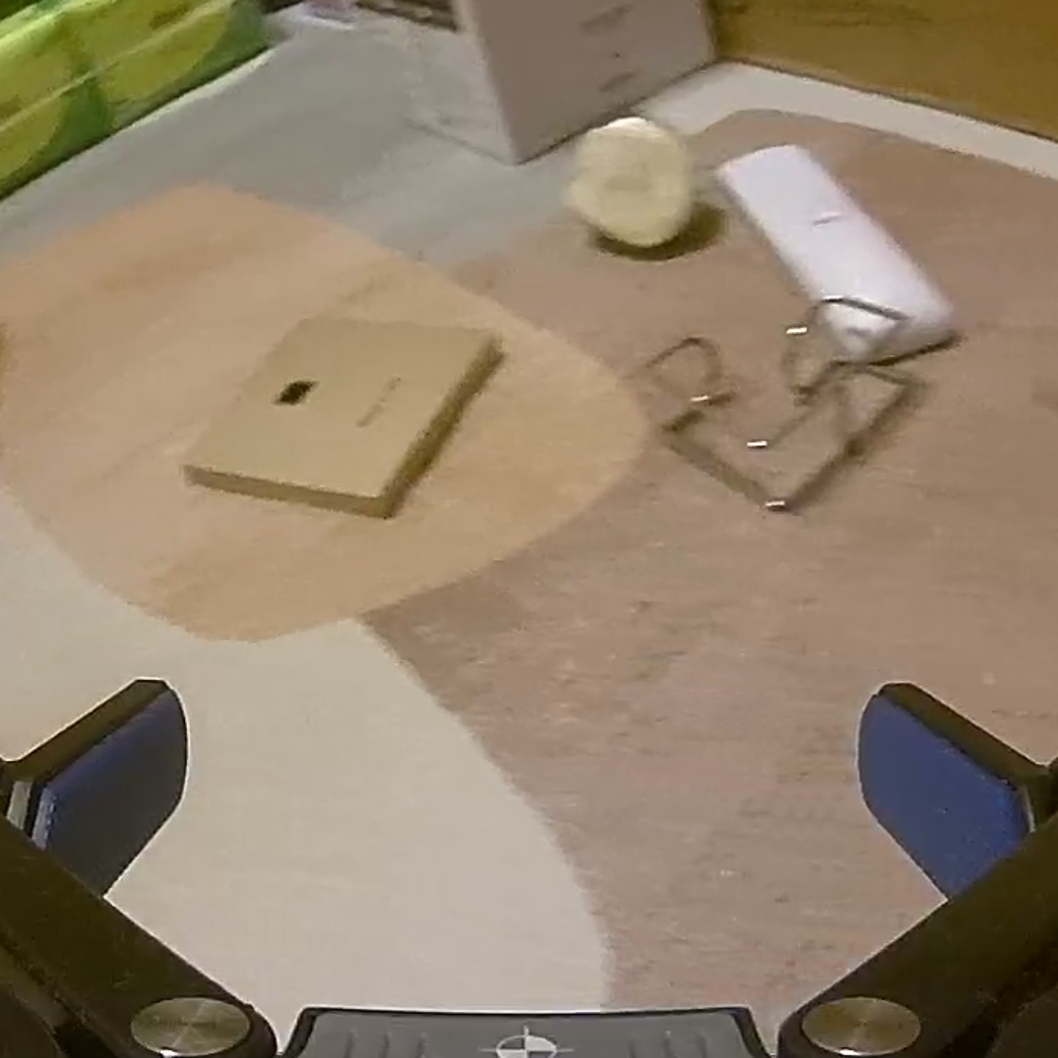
- If the robot grabbed at the view's centre and missed the flat gold box seen at <343, 414>, which way should the next attempt move, left or right?
- Left
- If the image were cropped to keep only x < width / 2, would the flat gold box seen at <343, 414> be cut out?
- No
